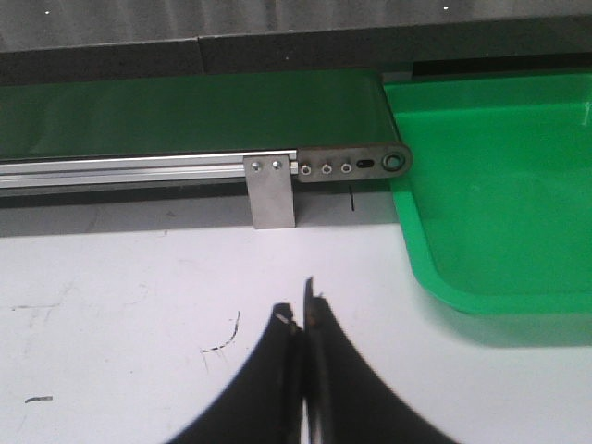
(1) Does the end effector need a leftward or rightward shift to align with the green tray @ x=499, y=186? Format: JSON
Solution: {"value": "right"}
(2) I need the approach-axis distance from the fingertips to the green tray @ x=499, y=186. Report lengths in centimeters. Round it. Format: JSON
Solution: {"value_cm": 27}
